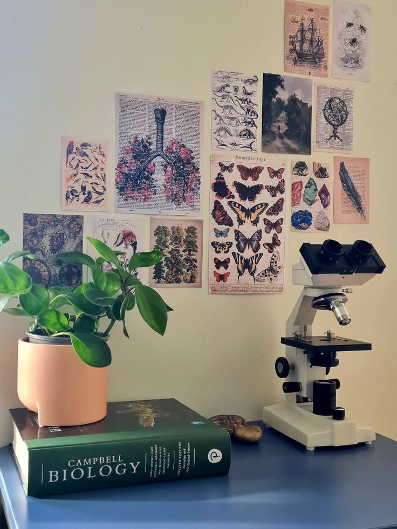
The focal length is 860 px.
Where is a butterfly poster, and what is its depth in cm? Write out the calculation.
Position in the image: (246, 225)
Edge pixels: (246, 293), (247, 157)
Size in the image = sqrt((247 - 246)^2 + (293 - 157)^2) = 136 px
Actual size: about 23.8 cm
Distance = focal length * actual size / size in the image = 860 * 23.8 / 136 = 150.5 cm
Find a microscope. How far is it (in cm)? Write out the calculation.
Position in the image: (321, 352)
Edge pixels: (308, 449), (335, 240)
Size in the image = sqrt((335 - 308)^2 + (449 - 240)^2) = 211 px
Actual size: about 33.5 cm
Distance = focal length * actual size / size in the image = 860 * 33.5 / 211 = 136.5 cm
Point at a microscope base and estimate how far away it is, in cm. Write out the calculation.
Position in the image: (314, 426)
Edge pixels: (264, 414), (374, 440)
Size in the image = sqrt((374 - 264)^2 + (440 - 414)^2) = 113 px
Actual size: about 17.8 cm
Distance = focal length * actual size / size in the image = 860 * 17.8 / 113 = 135.5 cm
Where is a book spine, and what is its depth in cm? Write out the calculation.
Position in the image: (127, 462)
Edge pixels: (28, 473), (229, 451)
Size in the image = sqrt((229 - 28)^2 + (473 - 451)^2) = 202 px
Actual size: about 27.5 cm
Distance = focal length * actual size / size in the image = 860 * 27.5 / 202 = 117.1 cm
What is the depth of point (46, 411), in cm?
122.0
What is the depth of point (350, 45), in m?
1.565
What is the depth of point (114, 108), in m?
1.411
